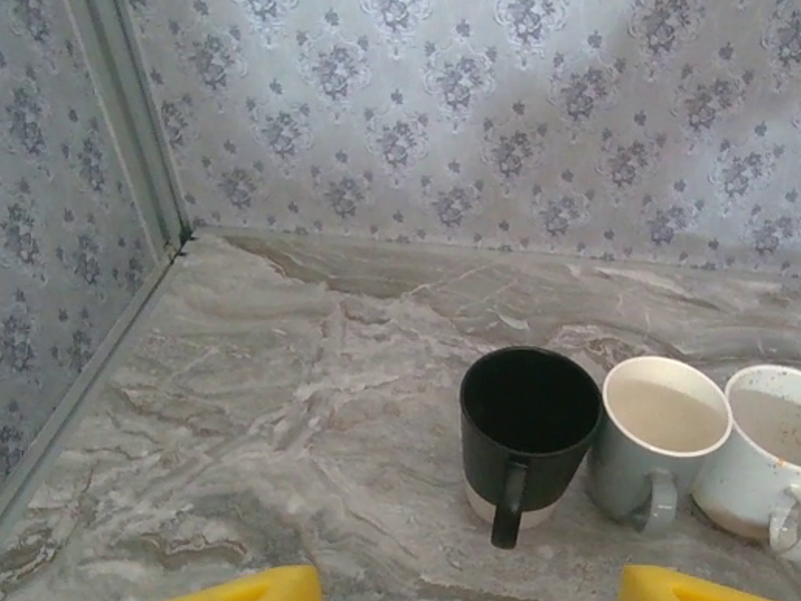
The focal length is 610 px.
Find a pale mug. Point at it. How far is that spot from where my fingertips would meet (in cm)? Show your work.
Where the fingertips would meet: pixel (469, 600), depth: about 9.3 cm
Pale mug: pixel (668, 415), depth: about 40.5 cm
Forward = object depth - fingertip depth = 40.5 - 9.3 = 31.2 cm
Right of the fingertips: about 13.7 cm
Down from the fingertips: about -0.5 cm
Total distance = sqrt(forward^2 + right^2 + down^2) = sqrt(31.2^2 + 13.7^2 + (-0.5)^2) = 34.1 cm
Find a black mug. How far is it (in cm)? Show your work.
Position in the image: (531, 404)
Edge pixels: (528, 349), (536, 509)
Apparent size = sqrt((536 - 528)^2 + (509 - 349)^2) = 160 px
Real size: about 10.3 cm
Depth = focal length * real size / apparent size = 610 * 10.3 / 160 = 39.3 cm
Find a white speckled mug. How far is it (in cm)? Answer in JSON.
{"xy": [797, 443], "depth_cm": 43.0}
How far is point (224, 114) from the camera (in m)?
0.599
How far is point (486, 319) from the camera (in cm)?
57.9
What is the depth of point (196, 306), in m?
0.568
